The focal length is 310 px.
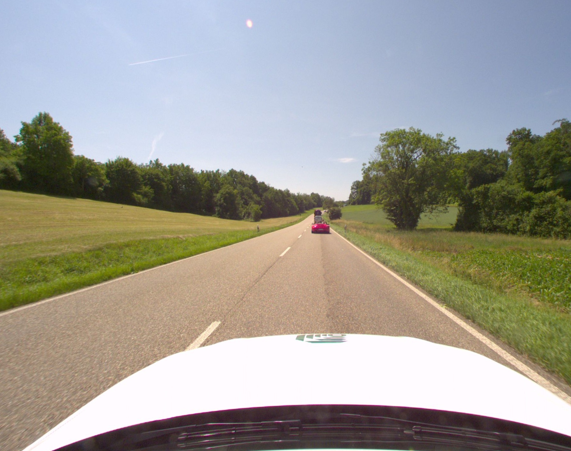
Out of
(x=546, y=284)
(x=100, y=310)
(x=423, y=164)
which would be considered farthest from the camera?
(x=423, y=164)

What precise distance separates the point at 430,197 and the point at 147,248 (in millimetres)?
52410

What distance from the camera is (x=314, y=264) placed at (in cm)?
1037

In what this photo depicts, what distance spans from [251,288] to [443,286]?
4.03 meters

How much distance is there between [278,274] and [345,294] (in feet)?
9.22

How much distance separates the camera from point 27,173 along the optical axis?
67777 millimetres

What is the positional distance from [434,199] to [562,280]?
47.3 m

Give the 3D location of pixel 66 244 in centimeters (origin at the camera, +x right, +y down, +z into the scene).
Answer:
(-776, 64, 1212)

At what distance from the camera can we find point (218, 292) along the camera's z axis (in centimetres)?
666

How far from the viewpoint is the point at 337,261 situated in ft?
36.0

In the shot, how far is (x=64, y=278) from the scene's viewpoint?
26.3ft

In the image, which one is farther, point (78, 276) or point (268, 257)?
point (268, 257)

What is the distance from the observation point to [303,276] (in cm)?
817

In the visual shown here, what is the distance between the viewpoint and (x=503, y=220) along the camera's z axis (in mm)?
47860

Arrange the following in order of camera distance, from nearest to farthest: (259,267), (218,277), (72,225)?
(218,277) < (259,267) < (72,225)

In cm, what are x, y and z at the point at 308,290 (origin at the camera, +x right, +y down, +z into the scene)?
(54, 136, 665)

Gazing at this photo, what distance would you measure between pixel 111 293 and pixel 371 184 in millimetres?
55012

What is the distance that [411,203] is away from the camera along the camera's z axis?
57.4 m

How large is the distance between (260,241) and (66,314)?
16.7 meters

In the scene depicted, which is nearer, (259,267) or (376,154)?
(259,267)

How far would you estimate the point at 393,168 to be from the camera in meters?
53.6

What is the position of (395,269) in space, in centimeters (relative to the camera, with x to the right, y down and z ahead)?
(331, 128, 892)

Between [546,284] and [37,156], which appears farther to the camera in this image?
[37,156]
